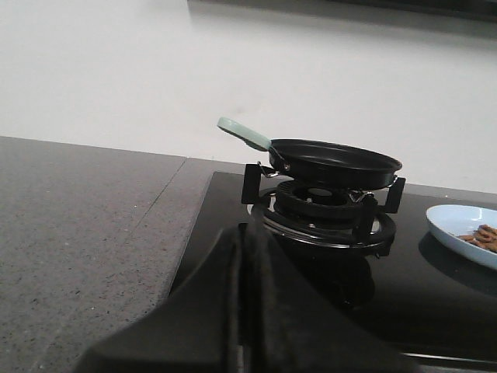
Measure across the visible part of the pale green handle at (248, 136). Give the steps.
Physical span ≈ 6.0 cm
Endpoints: (218, 121), (269, 147)
Apparent span = √((269 − 218)² + (147 − 121)²) = 57 px
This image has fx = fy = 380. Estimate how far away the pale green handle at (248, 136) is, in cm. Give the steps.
Distance = focal length × physical span ÷ apparent span = 380 × 6.0 ÷ 57 = 40.0 cm
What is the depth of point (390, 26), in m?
0.685
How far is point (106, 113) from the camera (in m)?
0.726
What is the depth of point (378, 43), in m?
0.692
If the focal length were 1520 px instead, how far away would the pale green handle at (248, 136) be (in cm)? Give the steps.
Distance = focal length × physical span ÷ apparent span = 1520 × 6.0 ÷ 57 = 160.0 cm
